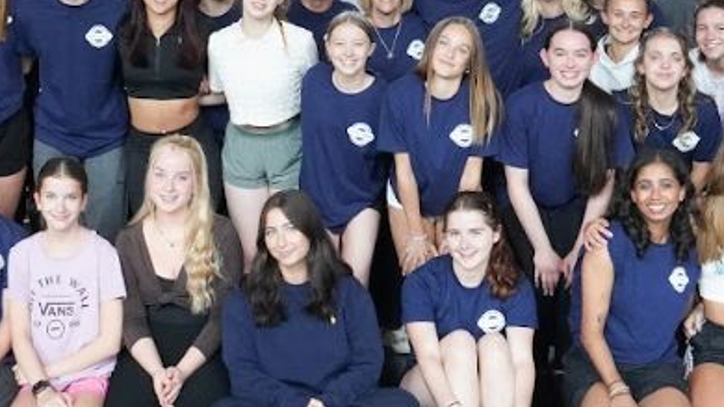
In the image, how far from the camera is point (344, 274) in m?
4.41

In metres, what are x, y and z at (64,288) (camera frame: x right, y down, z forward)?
(-0.94, 0.27, 4.43)

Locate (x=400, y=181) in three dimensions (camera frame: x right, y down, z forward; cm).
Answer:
(13, -8, 486)

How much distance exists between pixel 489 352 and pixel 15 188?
1956 millimetres

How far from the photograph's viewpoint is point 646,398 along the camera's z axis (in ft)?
14.4

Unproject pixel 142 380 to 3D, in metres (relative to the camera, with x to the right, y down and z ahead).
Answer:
(-0.69, 0.56, 4.43)

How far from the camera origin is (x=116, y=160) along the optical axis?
5.12 metres

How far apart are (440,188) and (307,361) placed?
0.89 metres

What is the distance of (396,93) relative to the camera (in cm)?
483

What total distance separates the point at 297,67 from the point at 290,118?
0.59ft

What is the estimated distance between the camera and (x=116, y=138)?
511 cm

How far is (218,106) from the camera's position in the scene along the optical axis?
5.22m

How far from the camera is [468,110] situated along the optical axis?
478 centimetres

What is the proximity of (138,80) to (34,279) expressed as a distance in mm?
940

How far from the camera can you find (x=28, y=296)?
4.44 m

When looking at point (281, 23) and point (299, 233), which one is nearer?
point (299, 233)

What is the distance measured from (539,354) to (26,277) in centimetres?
190

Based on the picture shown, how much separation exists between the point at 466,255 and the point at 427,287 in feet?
0.53

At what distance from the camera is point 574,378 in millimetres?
4549
